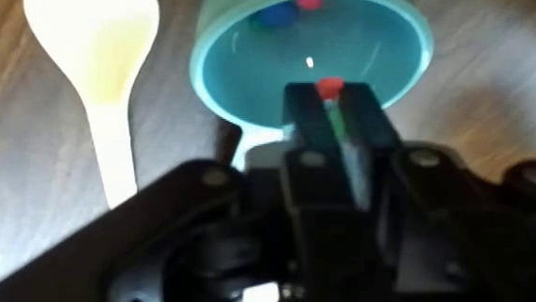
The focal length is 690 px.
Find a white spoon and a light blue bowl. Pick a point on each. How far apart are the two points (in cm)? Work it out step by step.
White spoon: pixel (92, 7), depth ≈ 19.7 cm
Light blue bowl: pixel (360, 40), depth ≈ 19.1 cm
Offset in the image plane ≈ 7.5 cm
Depth offset = 19.7 - 19.1 = 0.6 cm
Distance = √(offset in the image plane² + depth offset²) = √(7.5² + 0.6²) = 7.5 cm
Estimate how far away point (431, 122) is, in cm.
25.0
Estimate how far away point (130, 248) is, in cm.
10.0
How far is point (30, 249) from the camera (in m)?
0.296
